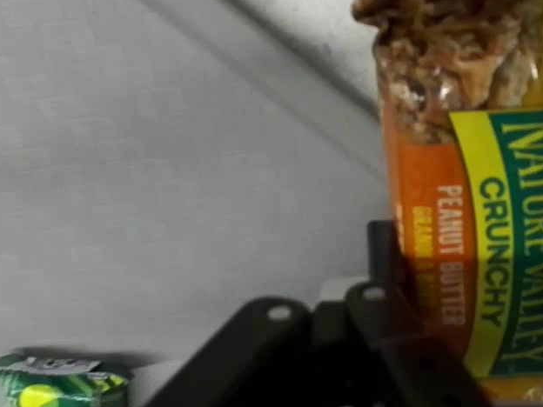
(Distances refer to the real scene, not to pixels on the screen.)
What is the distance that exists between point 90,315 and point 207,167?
0.269ft

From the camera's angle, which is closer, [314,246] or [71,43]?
[71,43]

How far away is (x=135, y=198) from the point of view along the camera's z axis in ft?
0.77

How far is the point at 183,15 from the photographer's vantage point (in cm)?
18.9

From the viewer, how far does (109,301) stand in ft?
0.84

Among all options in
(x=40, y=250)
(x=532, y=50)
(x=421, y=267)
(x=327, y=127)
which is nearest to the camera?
(x=532, y=50)

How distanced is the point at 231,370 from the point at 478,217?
62 millimetres

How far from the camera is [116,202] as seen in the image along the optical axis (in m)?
0.24

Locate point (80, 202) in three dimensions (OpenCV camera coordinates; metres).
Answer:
(-0.067, -0.001, 0.238)

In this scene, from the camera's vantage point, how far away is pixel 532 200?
0.420 ft

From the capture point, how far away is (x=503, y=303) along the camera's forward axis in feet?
0.45

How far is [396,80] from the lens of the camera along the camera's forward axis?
126mm

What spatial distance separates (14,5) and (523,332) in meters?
0.18

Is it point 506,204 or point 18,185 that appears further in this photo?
point 18,185

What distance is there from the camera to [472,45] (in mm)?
120

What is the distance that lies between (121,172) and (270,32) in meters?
0.07

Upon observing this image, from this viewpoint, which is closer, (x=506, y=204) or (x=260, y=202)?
(x=506, y=204)

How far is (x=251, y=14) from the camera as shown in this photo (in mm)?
202

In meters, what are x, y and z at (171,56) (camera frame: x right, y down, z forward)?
(-0.031, -0.047, 0.209)

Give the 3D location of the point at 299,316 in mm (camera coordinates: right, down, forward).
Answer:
(5, 21, 119)

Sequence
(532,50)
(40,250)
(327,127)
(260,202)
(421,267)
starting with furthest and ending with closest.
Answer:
(40,250) > (260,202) > (327,127) > (421,267) > (532,50)

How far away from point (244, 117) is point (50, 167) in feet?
0.23

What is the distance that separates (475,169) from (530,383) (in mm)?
56
